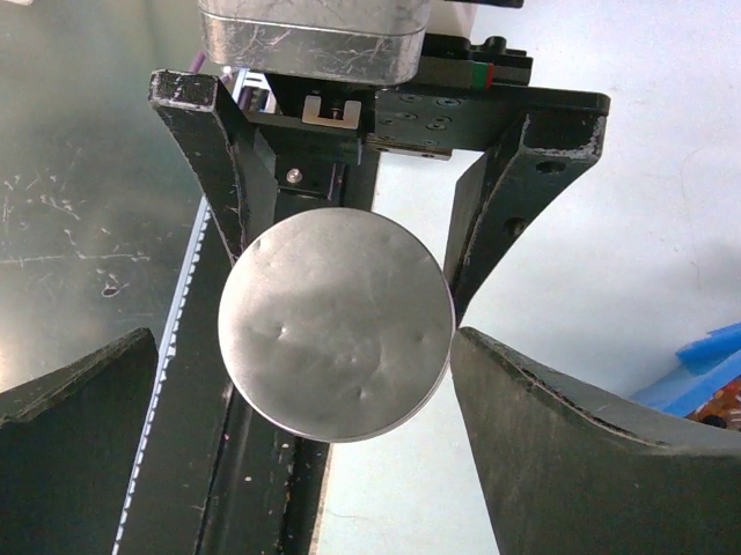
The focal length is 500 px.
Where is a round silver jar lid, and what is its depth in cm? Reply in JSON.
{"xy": [337, 315], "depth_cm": 17.2}
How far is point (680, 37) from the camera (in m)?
0.561
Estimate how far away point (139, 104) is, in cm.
51.7
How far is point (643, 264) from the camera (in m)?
0.465
